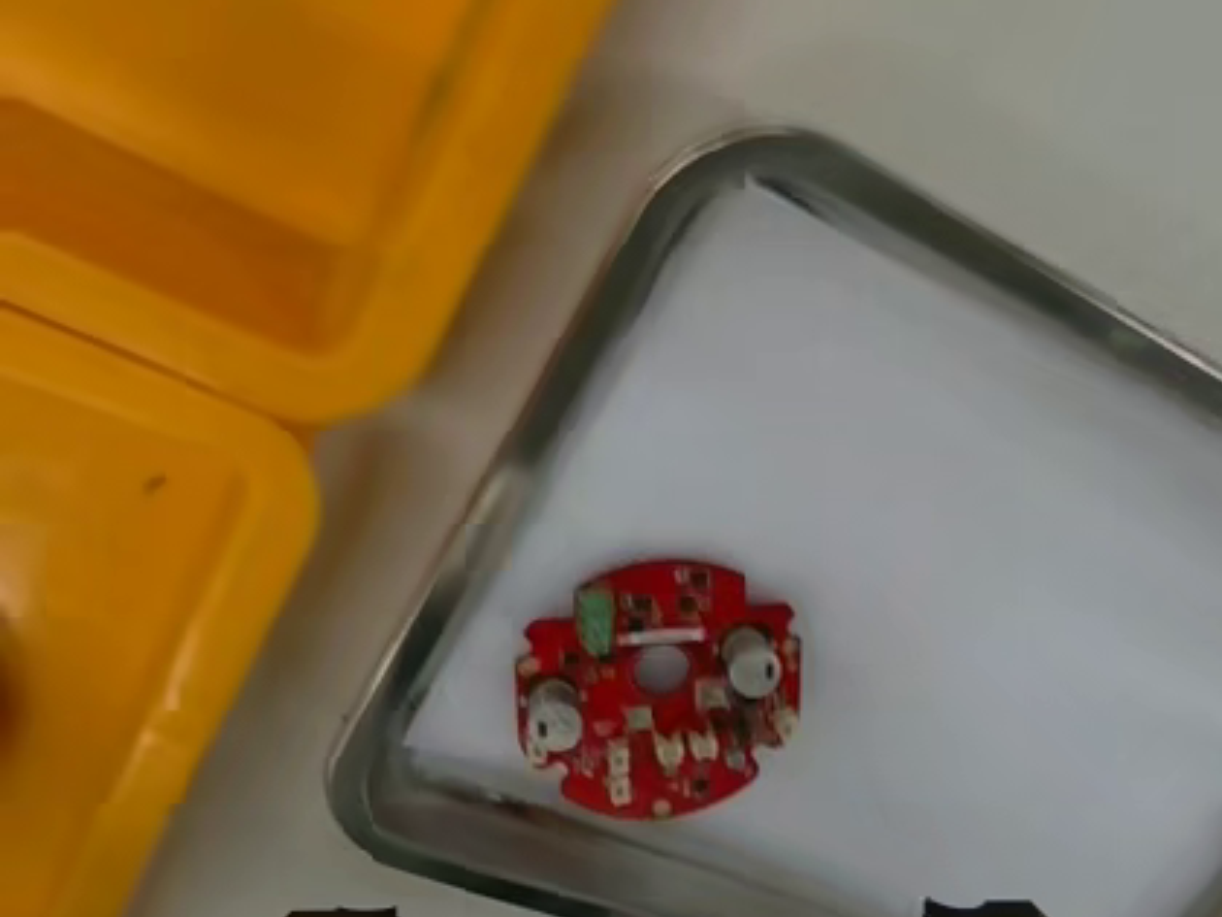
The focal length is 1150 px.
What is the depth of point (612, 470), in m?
0.340
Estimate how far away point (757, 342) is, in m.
0.331
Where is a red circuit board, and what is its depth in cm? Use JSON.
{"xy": [647, 685], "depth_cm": 36.7}
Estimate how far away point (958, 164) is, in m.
0.323
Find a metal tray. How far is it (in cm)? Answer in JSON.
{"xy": [376, 784], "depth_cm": 35.0}
